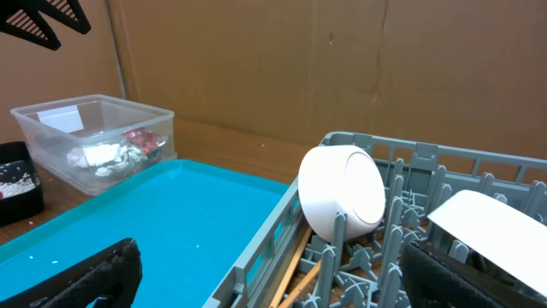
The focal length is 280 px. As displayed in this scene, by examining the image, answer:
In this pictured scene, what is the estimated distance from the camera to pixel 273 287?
262 mm

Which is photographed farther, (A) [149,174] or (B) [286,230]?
(A) [149,174]

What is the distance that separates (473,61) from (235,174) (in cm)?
46.2

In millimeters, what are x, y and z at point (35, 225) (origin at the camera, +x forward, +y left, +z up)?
(400, 343, -106)

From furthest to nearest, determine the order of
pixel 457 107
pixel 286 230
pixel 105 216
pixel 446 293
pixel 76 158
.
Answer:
1. pixel 457 107
2. pixel 76 158
3. pixel 105 216
4. pixel 286 230
5. pixel 446 293

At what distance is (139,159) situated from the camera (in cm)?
51.4

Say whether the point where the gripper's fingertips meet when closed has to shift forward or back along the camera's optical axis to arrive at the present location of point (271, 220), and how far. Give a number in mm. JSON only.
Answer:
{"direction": "forward", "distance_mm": 160}

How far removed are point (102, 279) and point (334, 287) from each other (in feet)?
0.908

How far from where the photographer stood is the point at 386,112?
1.877 feet

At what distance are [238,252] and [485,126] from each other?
489 mm

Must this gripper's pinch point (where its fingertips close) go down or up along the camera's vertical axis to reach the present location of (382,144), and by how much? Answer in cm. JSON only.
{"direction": "up", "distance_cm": 4.9}

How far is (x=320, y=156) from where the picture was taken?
31.7 cm

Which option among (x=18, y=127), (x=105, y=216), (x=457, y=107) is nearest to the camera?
(x=105, y=216)

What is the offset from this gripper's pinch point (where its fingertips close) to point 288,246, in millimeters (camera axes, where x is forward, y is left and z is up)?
(197, -19, -64)

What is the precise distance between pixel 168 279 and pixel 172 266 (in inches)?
0.74

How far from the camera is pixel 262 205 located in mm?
442

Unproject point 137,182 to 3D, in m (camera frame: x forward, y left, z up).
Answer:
(0.494, 0.239, -0.054)

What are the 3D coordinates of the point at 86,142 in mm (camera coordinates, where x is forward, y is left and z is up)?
(427, 286, 16)

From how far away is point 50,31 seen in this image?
1.278 feet

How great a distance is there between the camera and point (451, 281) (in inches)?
2.74

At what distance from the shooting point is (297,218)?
1.025 ft

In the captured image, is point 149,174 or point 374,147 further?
point 149,174

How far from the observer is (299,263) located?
0.321 meters

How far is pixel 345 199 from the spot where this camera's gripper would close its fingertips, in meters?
0.202

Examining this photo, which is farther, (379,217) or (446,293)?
(379,217)

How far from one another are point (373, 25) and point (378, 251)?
0.414 m

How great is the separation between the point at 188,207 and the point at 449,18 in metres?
0.538
